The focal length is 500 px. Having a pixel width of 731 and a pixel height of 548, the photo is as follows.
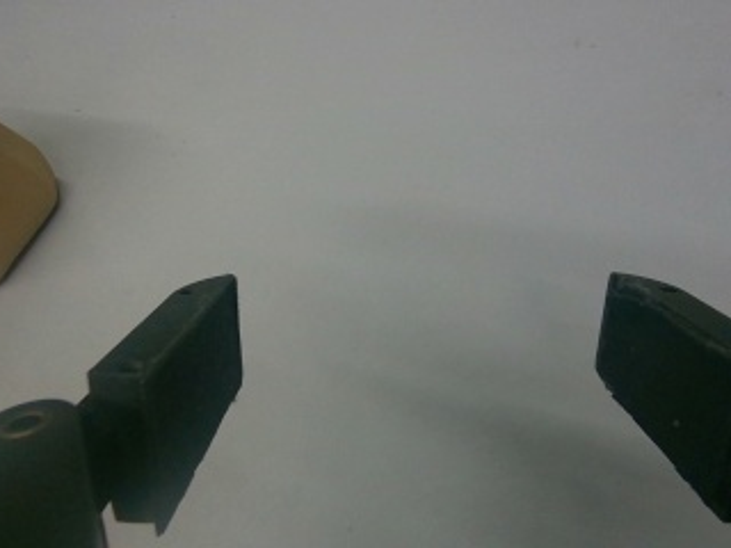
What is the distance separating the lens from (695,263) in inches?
5.30

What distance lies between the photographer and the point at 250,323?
0.538 ft

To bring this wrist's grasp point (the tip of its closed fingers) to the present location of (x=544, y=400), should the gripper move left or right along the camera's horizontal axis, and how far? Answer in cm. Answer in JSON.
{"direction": "right", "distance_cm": 3.6}

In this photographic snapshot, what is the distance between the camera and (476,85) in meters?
0.186

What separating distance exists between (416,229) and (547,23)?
0.338ft

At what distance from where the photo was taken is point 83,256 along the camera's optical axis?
19.9 centimetres

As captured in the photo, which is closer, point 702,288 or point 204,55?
point 702,288

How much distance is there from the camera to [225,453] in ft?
0.475

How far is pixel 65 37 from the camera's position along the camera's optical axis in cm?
29.0

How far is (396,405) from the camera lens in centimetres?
13.8

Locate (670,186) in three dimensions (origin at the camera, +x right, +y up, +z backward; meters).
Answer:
(0.092, 0.026, -0.147)

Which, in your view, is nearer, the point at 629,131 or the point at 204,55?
the point at 629,131

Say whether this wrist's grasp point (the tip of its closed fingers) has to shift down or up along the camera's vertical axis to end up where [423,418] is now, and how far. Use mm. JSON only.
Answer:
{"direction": "down", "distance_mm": 33}

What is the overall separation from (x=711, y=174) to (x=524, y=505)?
0.363ft

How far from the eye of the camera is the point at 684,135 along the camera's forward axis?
0.504ft

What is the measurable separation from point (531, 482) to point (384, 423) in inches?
1.58

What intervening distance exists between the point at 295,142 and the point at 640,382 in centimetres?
15.3

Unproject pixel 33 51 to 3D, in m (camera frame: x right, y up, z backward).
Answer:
(-0.195, 0.131, -0.292)

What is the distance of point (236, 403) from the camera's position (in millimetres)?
152

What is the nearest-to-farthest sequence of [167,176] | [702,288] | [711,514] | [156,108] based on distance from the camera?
[711,514], [702,288], [167,176], [156,108]

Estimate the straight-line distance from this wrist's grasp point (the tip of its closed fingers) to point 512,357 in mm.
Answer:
42

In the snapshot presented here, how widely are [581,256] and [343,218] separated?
7.8cm

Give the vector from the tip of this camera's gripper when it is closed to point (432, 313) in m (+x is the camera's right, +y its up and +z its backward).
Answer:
(0.009, -0.006, -0.036)

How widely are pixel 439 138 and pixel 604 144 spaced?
0.055m

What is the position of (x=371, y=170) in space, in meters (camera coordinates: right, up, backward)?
(0.002, 0.038, -0.181)

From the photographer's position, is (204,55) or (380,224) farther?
(204,55)

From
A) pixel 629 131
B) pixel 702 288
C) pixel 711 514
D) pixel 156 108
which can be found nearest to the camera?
pixel 711 514
